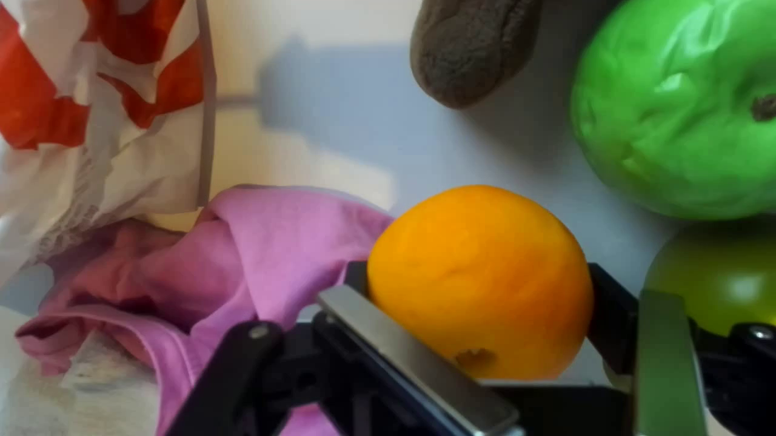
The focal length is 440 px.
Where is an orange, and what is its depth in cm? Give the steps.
Pixel: (482, 261)
Edge pixels: (400, 216), (580, 346)
Size in pixels = √((580 - 400)² + (346 - 216)²) = 222 px
Real size ≈ 6.6 cm
Distance from the camera = focal length × real size / size in pixels = 440 × 6.6 / 222 = 13.1 cm
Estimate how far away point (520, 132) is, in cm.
18.6
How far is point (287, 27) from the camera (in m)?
0.193
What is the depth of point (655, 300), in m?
0.125
